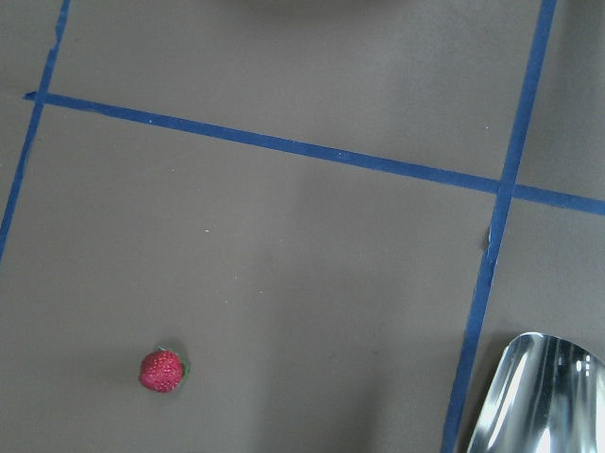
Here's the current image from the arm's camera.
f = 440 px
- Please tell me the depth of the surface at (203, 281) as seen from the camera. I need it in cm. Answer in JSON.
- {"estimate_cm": 35.1}
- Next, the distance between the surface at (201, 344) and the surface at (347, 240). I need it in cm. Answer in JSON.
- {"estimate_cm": 14.2}
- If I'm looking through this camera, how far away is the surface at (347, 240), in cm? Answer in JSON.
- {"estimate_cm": 33.2}
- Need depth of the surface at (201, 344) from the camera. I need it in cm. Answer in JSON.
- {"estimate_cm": 34.7}
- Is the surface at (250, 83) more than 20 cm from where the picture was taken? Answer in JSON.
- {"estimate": true}
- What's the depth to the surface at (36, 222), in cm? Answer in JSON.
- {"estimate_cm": 38.4}
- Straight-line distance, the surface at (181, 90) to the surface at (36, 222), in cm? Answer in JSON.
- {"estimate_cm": 17.4}
